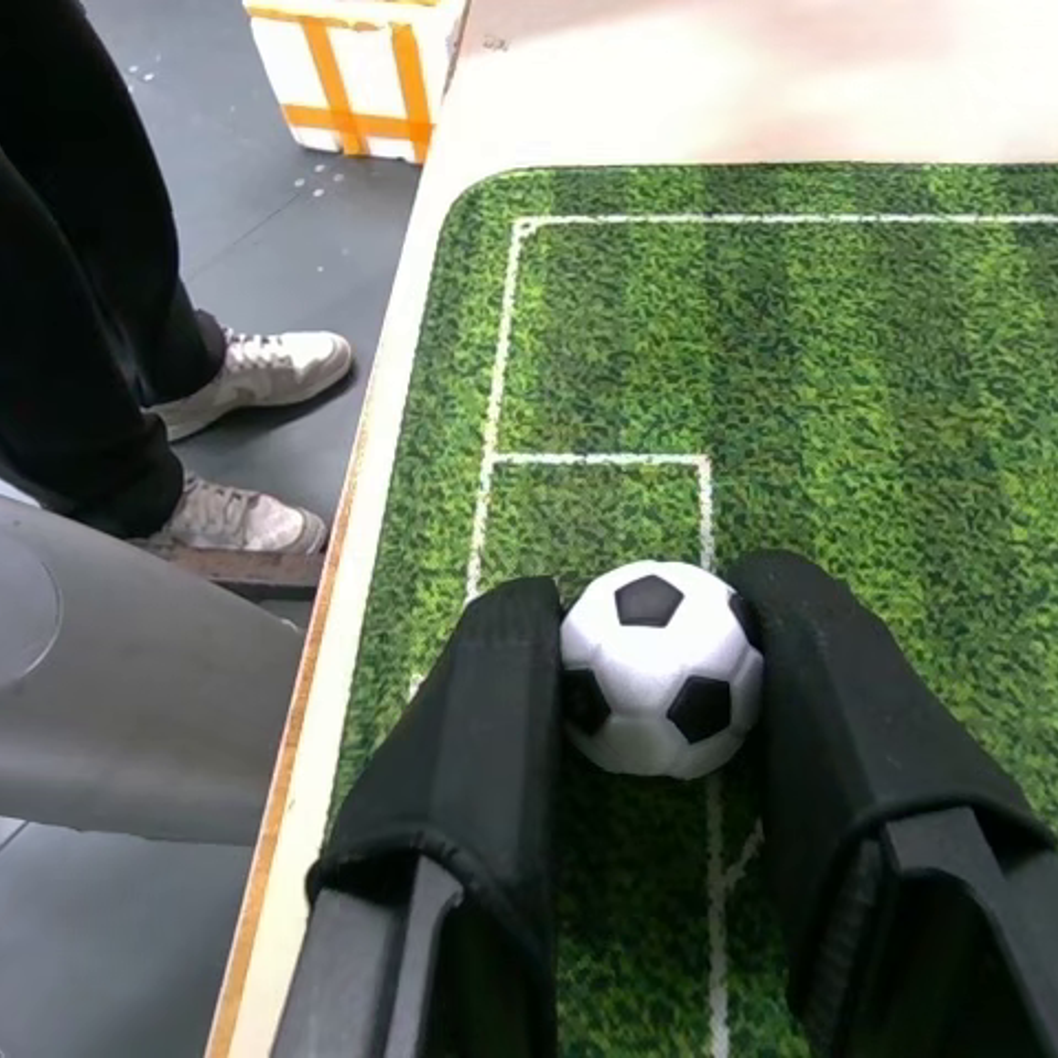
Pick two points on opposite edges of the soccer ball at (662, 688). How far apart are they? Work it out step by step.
Actual size ≈ 2.0 cm
Endpoints: (662, 563), (662, 776)
Size in the image = 776 − 563 = 213 px
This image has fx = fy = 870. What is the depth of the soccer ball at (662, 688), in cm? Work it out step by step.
Depth = focal length × actual size ÷ size in the image = 870 × 2.0 ÷ 213 = 8.2 cm
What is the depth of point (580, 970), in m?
0.082
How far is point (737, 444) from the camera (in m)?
0.114
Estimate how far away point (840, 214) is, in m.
0.136
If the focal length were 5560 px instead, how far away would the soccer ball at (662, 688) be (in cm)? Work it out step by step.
Depth = focal length × actual size ÷ size in the image = 5560 × 2.0 ÷ 213 = 52.2 cm
